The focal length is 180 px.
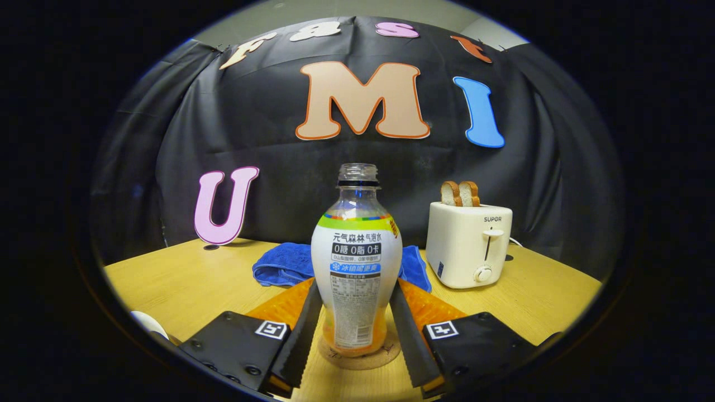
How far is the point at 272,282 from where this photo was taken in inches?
11.31

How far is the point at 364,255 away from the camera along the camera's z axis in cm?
9.3

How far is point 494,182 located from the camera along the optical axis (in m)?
0.433

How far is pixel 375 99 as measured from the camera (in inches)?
16.76

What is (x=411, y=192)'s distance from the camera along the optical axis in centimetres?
47.5

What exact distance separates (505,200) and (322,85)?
0.711 metres

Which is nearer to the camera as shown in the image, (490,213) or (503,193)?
(490,213)

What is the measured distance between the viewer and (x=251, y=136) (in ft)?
1.518

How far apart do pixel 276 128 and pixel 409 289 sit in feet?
1.846

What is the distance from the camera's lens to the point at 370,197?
0.373 feet

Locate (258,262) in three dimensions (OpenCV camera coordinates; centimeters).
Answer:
(-21.3, 13.7, 31.8)

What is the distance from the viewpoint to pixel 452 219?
0.897 feet

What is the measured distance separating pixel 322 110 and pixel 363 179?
0.456 m

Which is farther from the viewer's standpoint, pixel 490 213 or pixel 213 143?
pixel 213 143

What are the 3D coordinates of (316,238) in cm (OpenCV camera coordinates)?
(-2.6, 2.2, 10.5)

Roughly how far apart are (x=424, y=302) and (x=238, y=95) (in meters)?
0.806

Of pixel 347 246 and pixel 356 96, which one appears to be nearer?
pixel 347 246
